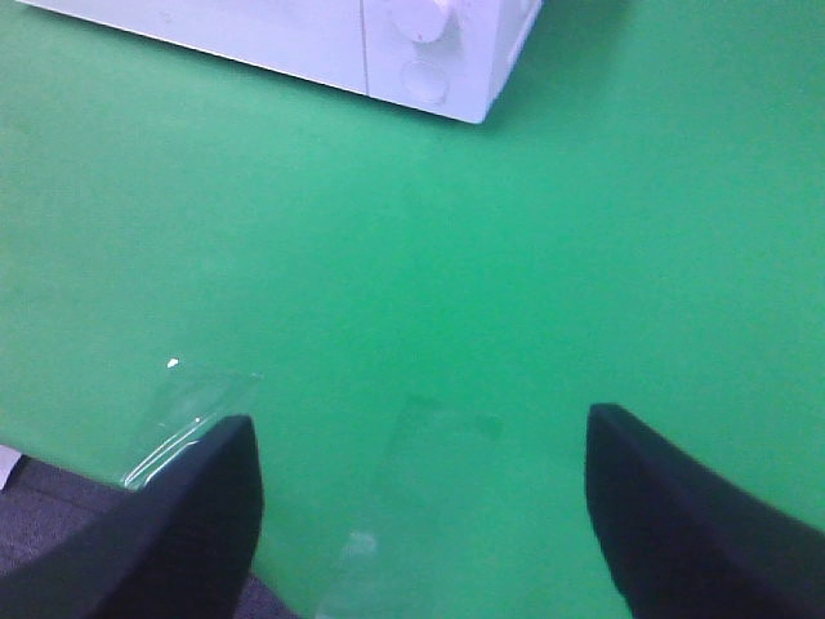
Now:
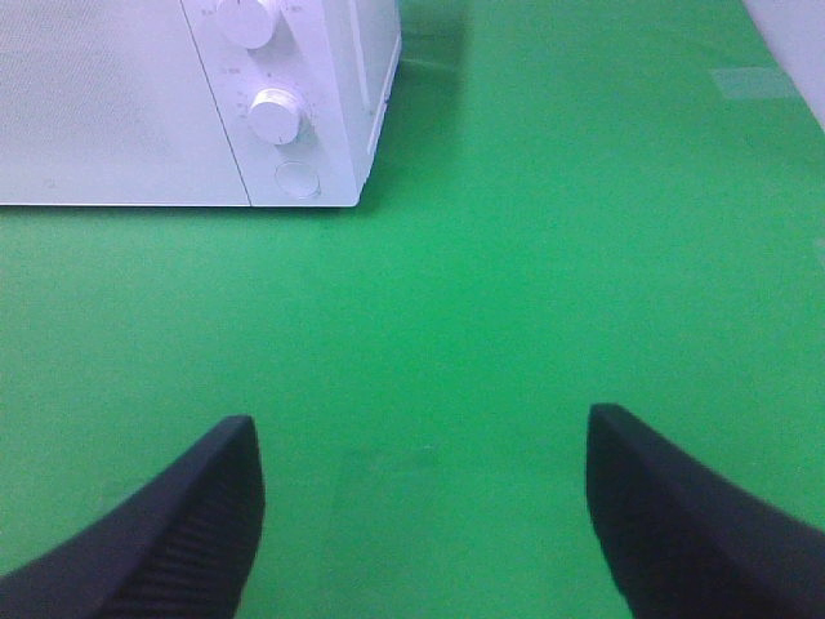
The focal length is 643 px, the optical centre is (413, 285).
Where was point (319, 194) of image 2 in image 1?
[443, 101]
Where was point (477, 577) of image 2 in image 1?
[514, 562]
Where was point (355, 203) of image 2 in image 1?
[479, 121]
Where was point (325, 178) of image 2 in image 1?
[455, 87]
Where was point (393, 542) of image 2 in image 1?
[439, 502]
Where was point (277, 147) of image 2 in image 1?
[414, 44]
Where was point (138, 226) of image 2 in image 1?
[247, 87]
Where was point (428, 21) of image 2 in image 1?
out of view
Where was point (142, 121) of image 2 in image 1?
out of view
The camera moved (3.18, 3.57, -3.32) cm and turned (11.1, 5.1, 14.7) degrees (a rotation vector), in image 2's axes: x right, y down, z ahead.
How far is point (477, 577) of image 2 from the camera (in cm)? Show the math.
Same point in image 1: (514, 562)
Lens distortion: small
With the camera's turn undone = (514, 562) rotated by (-11.1, -5.1, -14.7) degrees = (554, 686)
Shift in y = 686 − 577 = 109 px
Pixels from centre = 686 − 285 = 401 px
Depth = (focal length × move down − pixels from centre × move ahead) / shift = (643 × 3.57 − 401 × (-3.32)) / 109 = (2295.51 − (-1331.32)) / 109 = 3626.83 / 109 = 33.3 cm
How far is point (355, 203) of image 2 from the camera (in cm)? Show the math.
Same point in image 1: (479, 121)
Lens distortion: small
With the camera's turn undone = (479, 121) rotated by (-11.1, -5.1, -14.7) degrees = (394, 244)
Shift in y = 244 − 203 = 41 px
Pixels from centre = 244 − 285 = -41 px
Depth = (focal length × move down − pixels from centre × move ahead) / shift = (643 × 3.57 − (-41) × (-3.32)) / 41 = (2295.51 − 136.12) / 41 = 2159.39 / 41 = 52.7 cm
